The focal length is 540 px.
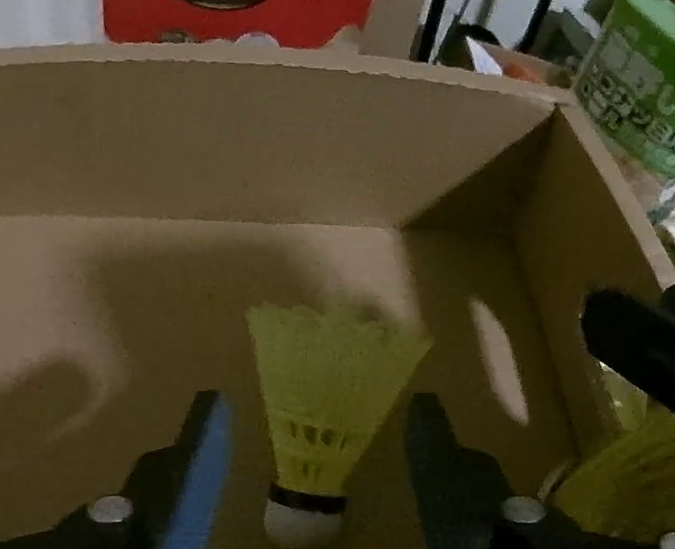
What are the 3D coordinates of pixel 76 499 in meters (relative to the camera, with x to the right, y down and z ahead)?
(-0.095, 0.083, 0.170)

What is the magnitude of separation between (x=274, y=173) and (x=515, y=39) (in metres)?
1.046

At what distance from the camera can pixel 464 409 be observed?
8.76 inches

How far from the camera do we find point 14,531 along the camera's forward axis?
0.157 meters

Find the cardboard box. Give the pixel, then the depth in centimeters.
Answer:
[144,143], 21.9 centimeters

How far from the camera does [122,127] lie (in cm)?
21.1

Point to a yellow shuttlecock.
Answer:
(323, 404)

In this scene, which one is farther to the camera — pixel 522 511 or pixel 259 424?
pixel 259 424

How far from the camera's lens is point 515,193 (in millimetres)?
263

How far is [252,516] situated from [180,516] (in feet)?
0.371

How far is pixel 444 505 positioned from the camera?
3.24 inches

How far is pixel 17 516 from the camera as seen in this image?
0.525ft

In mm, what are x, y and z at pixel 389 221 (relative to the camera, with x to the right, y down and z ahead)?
(26, -27, 273)

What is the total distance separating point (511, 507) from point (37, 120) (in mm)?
223

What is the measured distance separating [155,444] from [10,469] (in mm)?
60

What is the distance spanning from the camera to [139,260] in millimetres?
239

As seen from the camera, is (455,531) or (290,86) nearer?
(455,531)

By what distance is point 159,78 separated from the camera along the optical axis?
196 millimetres

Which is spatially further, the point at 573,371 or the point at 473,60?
the point at 473,60
